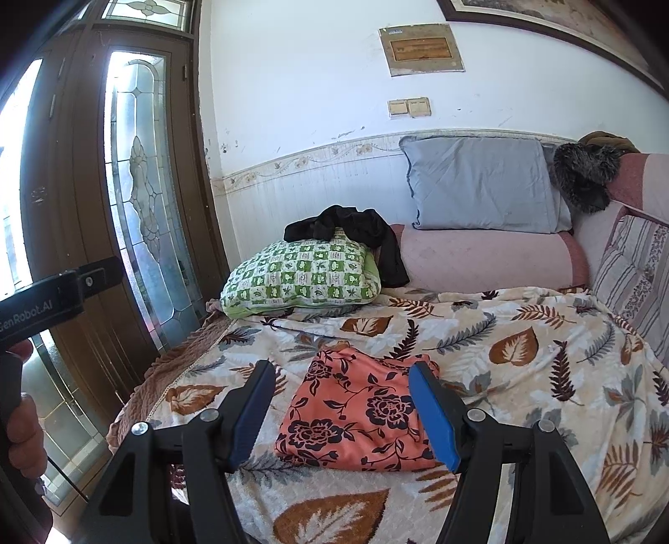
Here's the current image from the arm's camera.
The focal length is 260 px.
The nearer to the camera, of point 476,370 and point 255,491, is point 255,491.
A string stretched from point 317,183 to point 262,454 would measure 1.058 m.
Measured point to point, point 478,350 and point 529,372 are 0.141 m apart.
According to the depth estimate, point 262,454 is 0.344 m from the camera.
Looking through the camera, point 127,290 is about 0.766 m away.
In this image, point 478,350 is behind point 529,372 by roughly 0.117 m.
